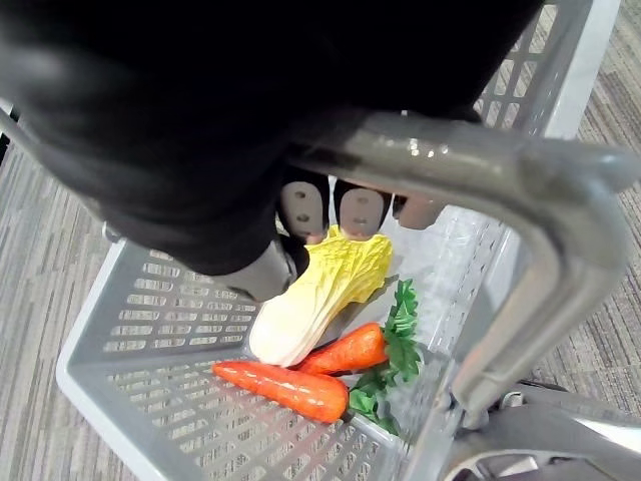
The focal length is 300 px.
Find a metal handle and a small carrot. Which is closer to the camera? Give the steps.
Metal handle: at (551, 189), depth: about 4.8 cm
Small carrot: at (296, 388), depth: about 29.3 cm
Depths: 4.8 < 29.3
Answer: metal handle
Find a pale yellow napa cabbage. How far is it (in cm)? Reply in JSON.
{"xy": [346, 271], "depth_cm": 30.5}
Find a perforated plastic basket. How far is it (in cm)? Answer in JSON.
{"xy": [154, 325], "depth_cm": 29.0}
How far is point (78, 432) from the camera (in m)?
0.723
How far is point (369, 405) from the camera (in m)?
0.314
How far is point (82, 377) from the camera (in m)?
0.239
